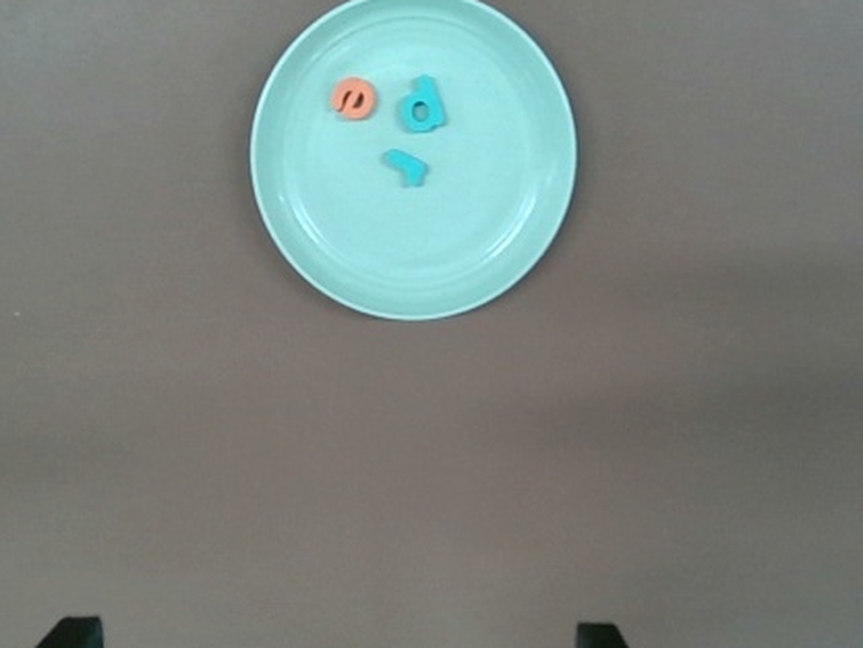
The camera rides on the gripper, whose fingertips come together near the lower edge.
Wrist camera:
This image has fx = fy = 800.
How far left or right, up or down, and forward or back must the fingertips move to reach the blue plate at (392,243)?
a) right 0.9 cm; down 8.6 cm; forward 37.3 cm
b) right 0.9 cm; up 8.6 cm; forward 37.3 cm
b
